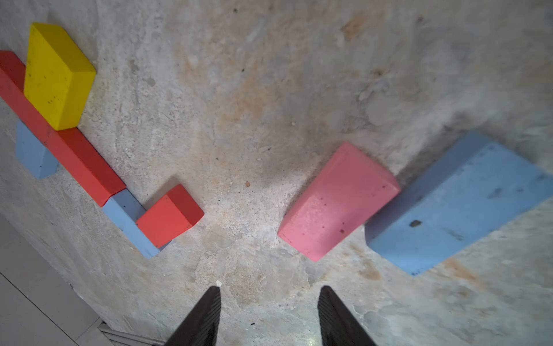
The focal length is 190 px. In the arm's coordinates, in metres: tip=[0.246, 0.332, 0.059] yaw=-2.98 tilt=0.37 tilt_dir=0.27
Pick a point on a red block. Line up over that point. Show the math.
Red block: pixel (175, 213)
Spot straight below the gripper: (287, 247)
Gap right in the picture: about -0.086 m
Gap up in the picture: about 0.001 m
Picture right, in the arm's axes = (cos(yaw), sin(yaw)) = (cos(-2.98), sin(-2.98)) = (-0.987, -0.161)
Picture up, in the arm's axes = (-sin(yaw), cos(yaw)) = (0.161, -0.987)
Move = gap right * picture right + gap up * picture up = -0.086 * (-0.987, -0.161) + 0.001 * (0.161, -0.987) = (0.085, 0.013) m
Goal = tip + move = (0.246, 0.332) + (0.085, 0.013) = (0.331, 0.345) m
Length of the move = sqrt(0.085^2 + 0.013^2) = 0.086 m
Lined up before the move (within 0.02 m)? 0.086 >= 0.02, so no
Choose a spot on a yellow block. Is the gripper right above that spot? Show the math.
Yellow block: pixel (60, 72)
Spot straight below the gripper: (287, 247)
Gap right in the picture: about -0.150 m
Gap up in the picture: about 0.087 m
Picture right, in the arm's axes = (cos(yaw), sin(yaw)) = (cos(-2.98), sin(-2.98)) = (-0.987, -0.161)
Picture up, in the arm's axes = (-sin(yaw), cos(yaw)) = (0.161, -0.987)
Move = gap right * picture right + gap up * picture up = -0.150 * (-0.987, -0.161) + 0.087 * (0.161, -0.987) = (0.162, -0.062) m
Goal = tip + move = (0.246, 0.332) + (0.162, -0.062) = (0.408, 0.270) m
Length of the move = sqrt(0.162^2 + (-0.062)^2) = 0.173 m
Lined up (within 0.02 m)? 0.173 >= 0.02, so no
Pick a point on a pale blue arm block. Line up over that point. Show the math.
Pale blue arm block: pixel (121, 208)
Spot straight below the gripper: (287, 247)
Gap right in the picture: about -0.150 m
Gap up in the picture: about -0.011 m, after correcting for the viewing angle (in raw pixels, the point is above the landing spot)
Picture right, in the arm's axes = (cos(yaw), sin(yaw)) = (cos(-2.98), sin(-2.98)) = (-0.987, -0.161)
Picture up, in the arm's axes = (-sin(yaw), cos(yaw)) = (0.161, -0.987)
Move = gap right * picture right + gap up * picture up = -0.150 * (-0.987, -0.161) + (-0.011) * (0.161, -0.987) = (0.146, 0.035) m
Goal = tip + move = (0.246, 0.332) + (0.146, 0.035) = (0.392, 0.367) m
Length of the move = sqrt(0.146^2 + 0.035^2) = 0.150 m
Lined up before the move (within 0.02 m)? 0.150 >= 0.02, so no
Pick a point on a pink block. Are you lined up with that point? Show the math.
Pink block: pixel (354, 186)
Spot straight below the gripper: (287, 247)
Gap right in the picture: about 0.029 m
Gap up in the picture: about 0.046 m
Picture right, in the arm's axes = (cos(yaw), sin(yaw)) = (cos(-2.98), sin(-2.98)) = (-0.987, -0.161)
Picture up, in the arm's axes = (-sin(yaw), cos(yaw)) = (0.161, -0.987)
Move = gap right * picture right + gap up * picture up = 0.029 * (-0.987, -0.161) + 0.046 * (0.161, -0.987) = (-0.021, -0.050) m
Goal = tip + move = (0.246, 0.332) + (-0.021, -0.050) = (0.225, 0.282) m
Length of the move = sqrt((-0.021)^2 + (-0.050)^2) = 0.054 m
Lined up (within 0.02 m)? 0.054 >= 0.02, so no
